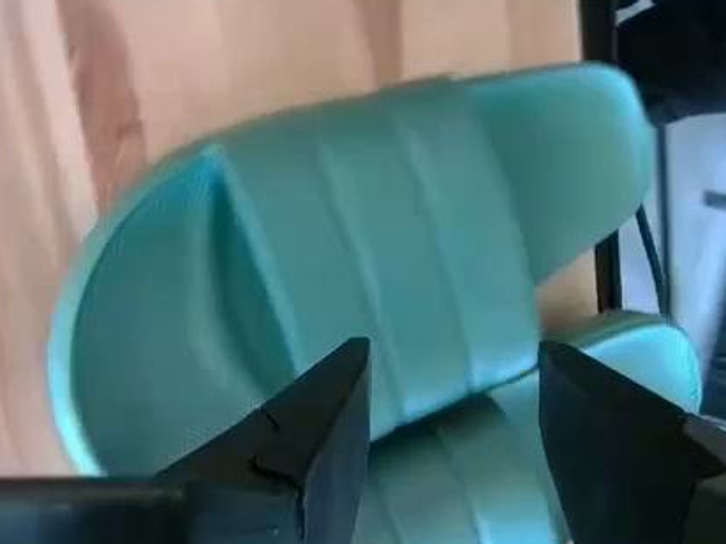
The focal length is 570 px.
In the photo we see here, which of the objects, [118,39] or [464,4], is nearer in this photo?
[118,39]

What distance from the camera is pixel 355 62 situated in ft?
0.685

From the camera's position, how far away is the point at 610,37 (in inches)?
11.28

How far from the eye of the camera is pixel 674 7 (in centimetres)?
62.5

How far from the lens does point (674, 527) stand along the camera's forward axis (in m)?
0.058

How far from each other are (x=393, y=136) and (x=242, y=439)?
0.116 meters

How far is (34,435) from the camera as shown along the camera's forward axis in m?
0.165

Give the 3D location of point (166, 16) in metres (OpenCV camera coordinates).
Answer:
(-0.058, -0.076, 0.174)

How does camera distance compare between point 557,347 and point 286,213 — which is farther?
point 286,213

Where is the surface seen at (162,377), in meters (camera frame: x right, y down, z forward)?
(-0.057, 0.030, 0.168)

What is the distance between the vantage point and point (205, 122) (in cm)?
18.2

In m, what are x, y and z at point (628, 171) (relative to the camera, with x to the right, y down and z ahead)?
(0.122, -0.046, 0.252)

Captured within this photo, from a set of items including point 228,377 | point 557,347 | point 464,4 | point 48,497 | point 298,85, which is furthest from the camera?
point 464,4

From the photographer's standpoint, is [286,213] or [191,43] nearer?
[286,213]

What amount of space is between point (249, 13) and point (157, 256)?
8.5 cm

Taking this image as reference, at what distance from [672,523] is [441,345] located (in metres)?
0.110

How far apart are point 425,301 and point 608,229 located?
0.425ft

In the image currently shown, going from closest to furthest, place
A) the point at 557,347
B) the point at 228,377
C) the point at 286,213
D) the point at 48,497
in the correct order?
the point at 48,497, the point at 557,347, the point at 286,213, the point at 228,377

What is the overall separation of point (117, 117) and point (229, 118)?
3.3 cm

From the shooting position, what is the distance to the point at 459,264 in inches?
6.67

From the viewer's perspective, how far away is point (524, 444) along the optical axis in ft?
0.610

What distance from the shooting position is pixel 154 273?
0.166 m

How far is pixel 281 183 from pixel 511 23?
0.156 m
